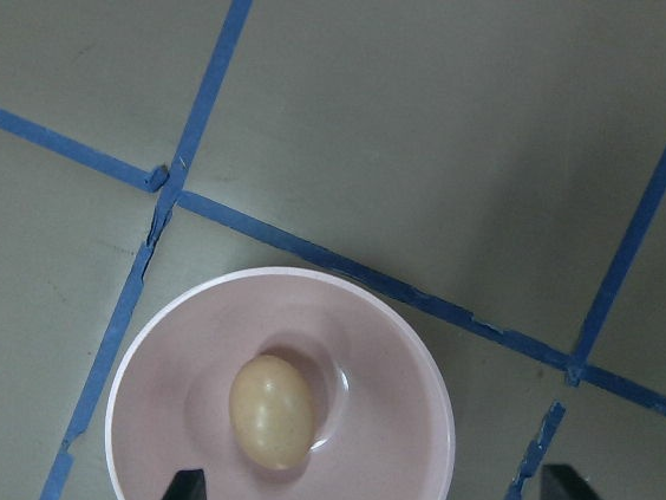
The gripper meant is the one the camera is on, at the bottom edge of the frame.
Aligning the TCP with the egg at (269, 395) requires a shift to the left.
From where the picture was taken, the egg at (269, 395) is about twenty-seven centimetres away.
